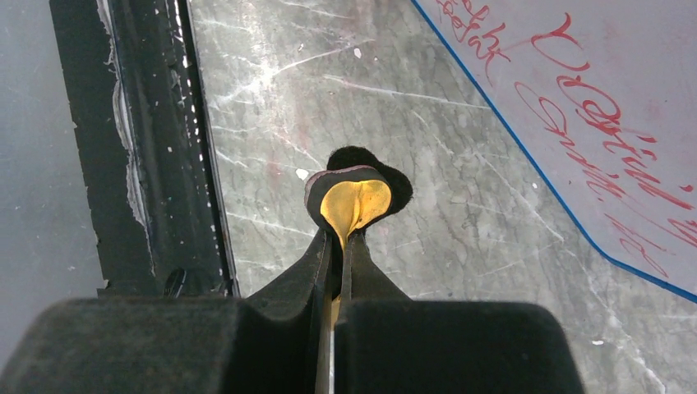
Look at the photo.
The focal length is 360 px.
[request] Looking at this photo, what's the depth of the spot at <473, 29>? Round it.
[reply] Somewhere near 0.22 m.
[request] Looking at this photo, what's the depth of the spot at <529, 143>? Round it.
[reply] Somewhere near 0.25 m.
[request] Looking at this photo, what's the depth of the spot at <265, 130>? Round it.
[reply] Somewhere near 0.30 m.
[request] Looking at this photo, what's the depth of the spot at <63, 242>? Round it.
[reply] Somewhere near 0.32 m.
